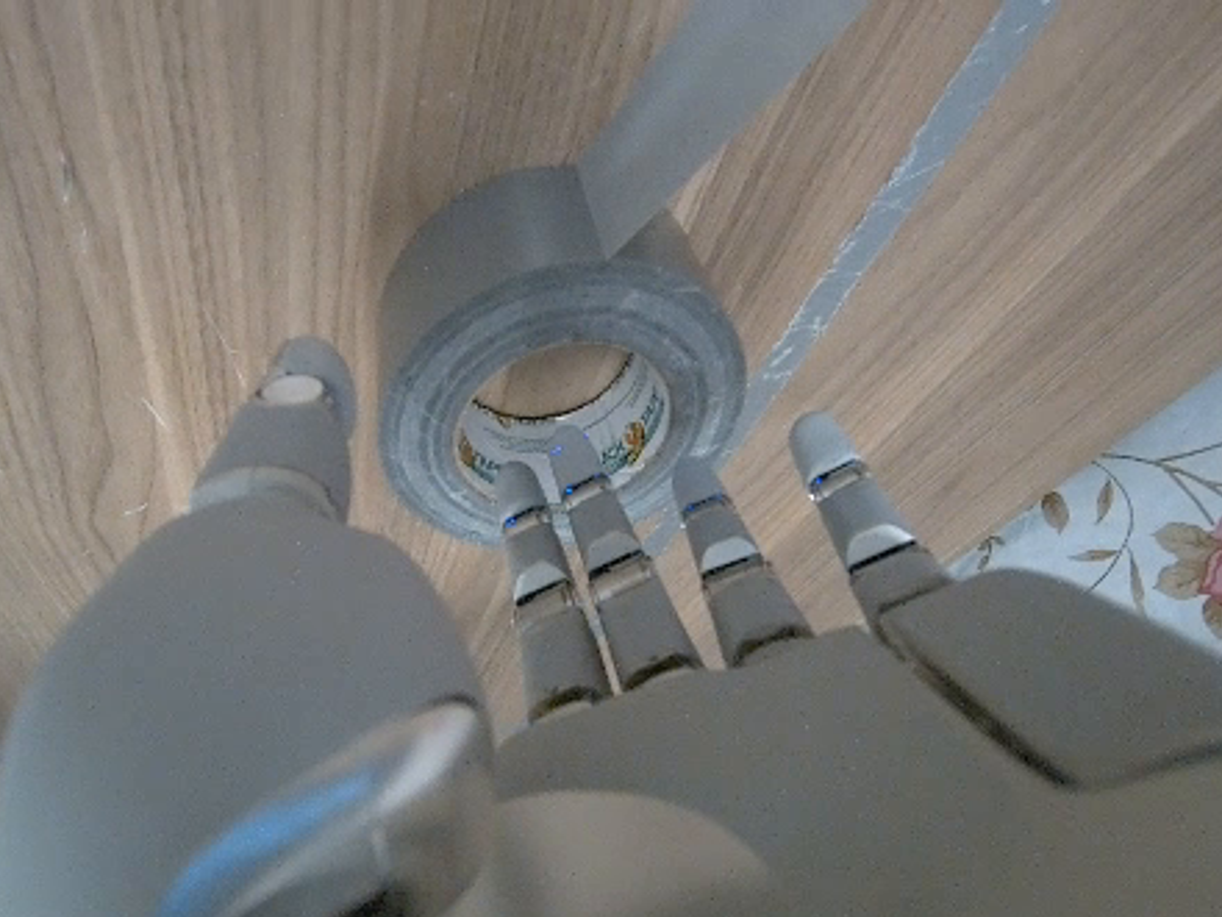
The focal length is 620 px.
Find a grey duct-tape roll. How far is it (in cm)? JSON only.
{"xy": [504, 290], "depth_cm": 17.0}
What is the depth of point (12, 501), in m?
0.268
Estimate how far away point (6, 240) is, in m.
0.187
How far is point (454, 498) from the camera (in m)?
0.231
